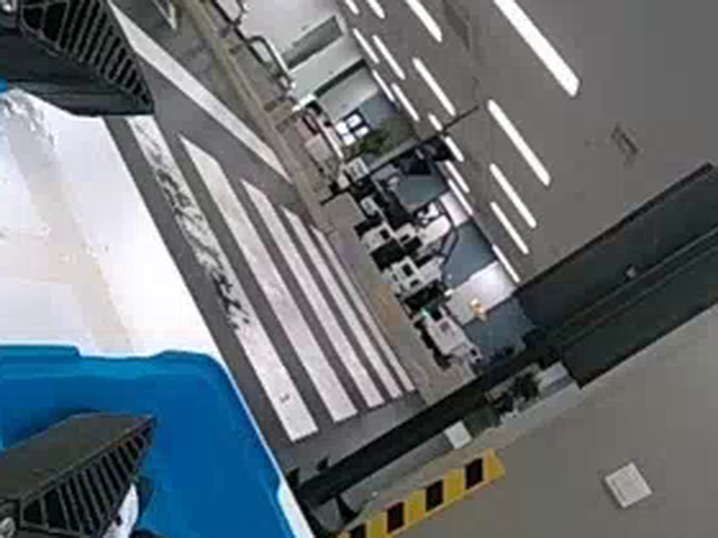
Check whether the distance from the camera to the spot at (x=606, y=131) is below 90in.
no
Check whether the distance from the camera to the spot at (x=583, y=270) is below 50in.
no
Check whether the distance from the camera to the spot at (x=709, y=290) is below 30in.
no
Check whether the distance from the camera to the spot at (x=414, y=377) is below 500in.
yes
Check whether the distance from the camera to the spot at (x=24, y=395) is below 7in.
no
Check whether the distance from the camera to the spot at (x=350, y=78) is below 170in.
no
